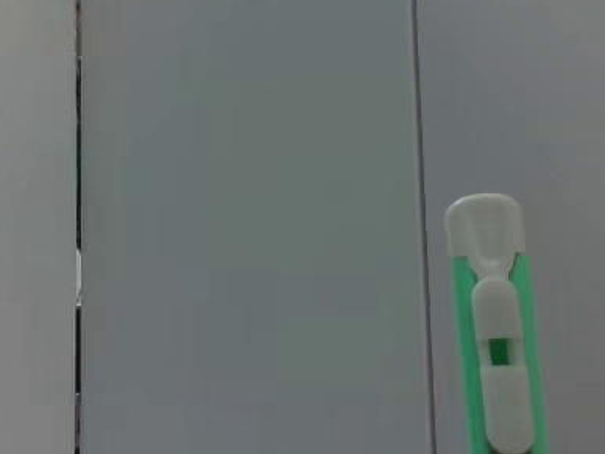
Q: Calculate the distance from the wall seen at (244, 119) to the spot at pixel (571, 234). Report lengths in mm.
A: approx 265 mm
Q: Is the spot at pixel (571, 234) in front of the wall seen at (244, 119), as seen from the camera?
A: yes
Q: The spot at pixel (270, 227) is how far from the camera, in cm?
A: Depth: 60.2 cm.
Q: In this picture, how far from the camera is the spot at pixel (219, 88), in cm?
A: The depth is 64.9 cm.
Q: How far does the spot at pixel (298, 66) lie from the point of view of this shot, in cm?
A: I'd say 58.0 cm.
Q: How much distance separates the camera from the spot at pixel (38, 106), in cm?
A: 80.0 cm, roughly.
